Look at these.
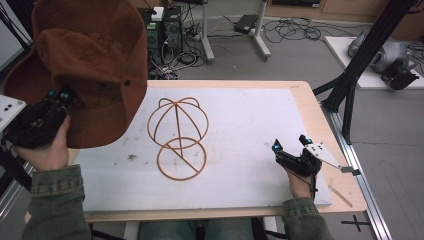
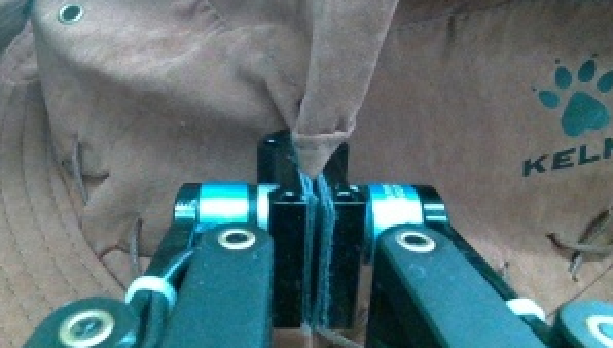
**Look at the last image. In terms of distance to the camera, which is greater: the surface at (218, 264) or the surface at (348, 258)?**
The surface at (348, 258).

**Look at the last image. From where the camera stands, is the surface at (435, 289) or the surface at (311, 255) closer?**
The surface at (435, 289).

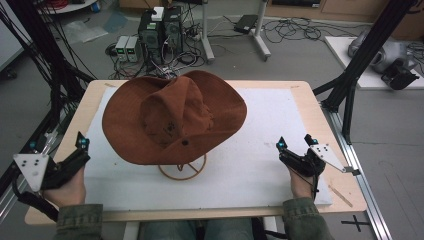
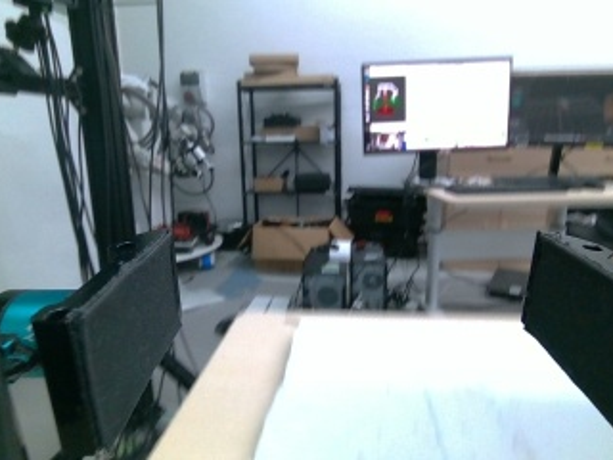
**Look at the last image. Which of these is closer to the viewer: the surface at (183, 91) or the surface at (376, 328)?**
The surface at (376, 328).

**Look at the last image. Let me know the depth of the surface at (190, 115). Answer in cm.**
339 cm.

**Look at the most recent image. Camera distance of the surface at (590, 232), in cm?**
271 cm.

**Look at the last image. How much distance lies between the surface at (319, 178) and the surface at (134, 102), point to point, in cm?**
143 cm.

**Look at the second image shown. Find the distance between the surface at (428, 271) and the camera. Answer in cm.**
7 cm.

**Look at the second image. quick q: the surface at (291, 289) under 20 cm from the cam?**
Yes.

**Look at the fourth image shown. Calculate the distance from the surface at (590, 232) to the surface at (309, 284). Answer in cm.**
216 cm.

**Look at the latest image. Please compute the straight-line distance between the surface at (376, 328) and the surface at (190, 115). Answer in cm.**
322 cm.

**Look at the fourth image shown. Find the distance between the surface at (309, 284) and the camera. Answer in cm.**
163 cm.

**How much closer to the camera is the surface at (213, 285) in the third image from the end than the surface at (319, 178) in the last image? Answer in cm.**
325 cm.

